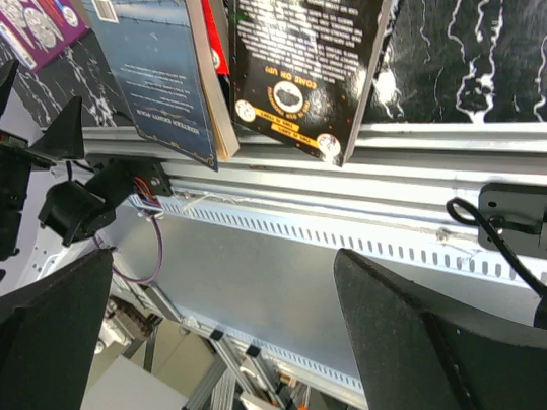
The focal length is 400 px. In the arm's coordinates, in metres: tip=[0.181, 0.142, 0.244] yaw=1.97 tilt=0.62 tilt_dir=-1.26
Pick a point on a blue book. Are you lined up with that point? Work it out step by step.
Blue book: pixel (137, 6)
Going straight down, the gripper lands at: (415, 31)
Error right in the picture ~ -0.235 m
Error up in the picture ~ -0.018 m, ignoring height (the point only appears above the landing spot because of the viewpoint)
Picture right, in the arm's axes = (cos(yaw), sin(yaw)) = (cos(1.97), sin(1.97)) = (-0.389, 0.921)
Picture up, in the arm's axes = (-sin(yaw), cos(yaw)) = (-0.921, -0.389)
Move = error right * picture right + error up * picture up = -0.235 * (-0.389, 0.921) + (-0.018) * (-0.921, -0.389) = (0.108, -0.209) m
Target = tip + move = (0.181, 0.142) + (0.108, -0.209) = (0.289, -0.067) m
Length of the move = sqrt(0.108**2 + (-0.209)**2) = 0.235 m
Lined up (within 0.02 m)? 0.235 >= 0.02, so no
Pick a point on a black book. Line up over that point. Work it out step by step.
Black book: pixel (309, 16)
Going straight down, the gripper lands at: (415, 31)
Error right in the picture ~ -0.074 m
Error up in the picture ~ 0.001 m
Picture right, in the arm's axes = (cos(yaw), sin(yaw)) = (cos(1.97), sin(1.97)) = (-0.389, 0.921)
Picture up, in the arm's axes = (-sin(yaw), cos(yaw)) = (-0.921, -0.389)
Move = error right * picture right + error up * picture up = -0.074 * (-0.389, 0.921) + 0.001 * (-0.921, -0.389) = (0.028, -0.069) m
Target = tip + move = (0.181, 0.142) + (0.028, -0.069) = (0.209, 0.073) m
Length of the move = sqrt(0.028**2 + (-0.069)**2) = 0.074 m
Lined up already (within 0.02 m)? 0.074 >= 0.02, so no
